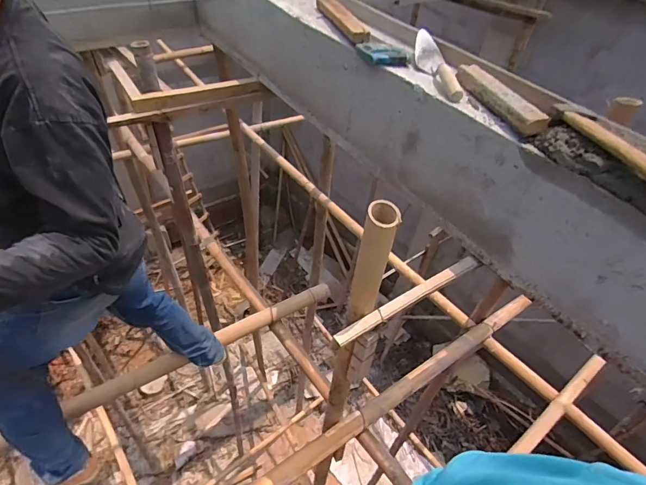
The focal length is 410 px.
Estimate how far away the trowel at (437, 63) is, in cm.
111.9
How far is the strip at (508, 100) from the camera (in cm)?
100.8
